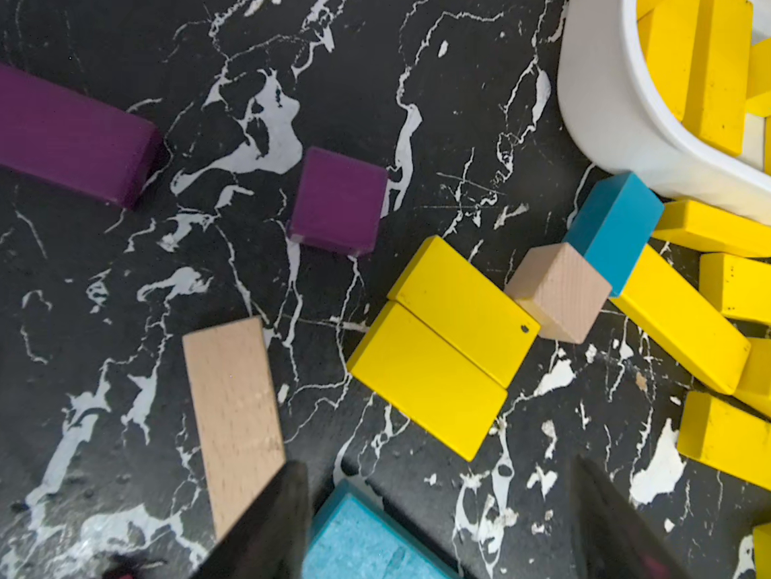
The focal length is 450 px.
1. Looking at this picture, how long is the ridged yellow block at pixel (404, 363)?
a: 0.096 metres b: 0.236 metres c: 0.151 metres d: 0.061 metres
d: 0.061 metres
2. The ridged yellow block at pixel (404, 363) — depth?
a: 0.173 metres b: 0.263 metres
a: 0.173 metres
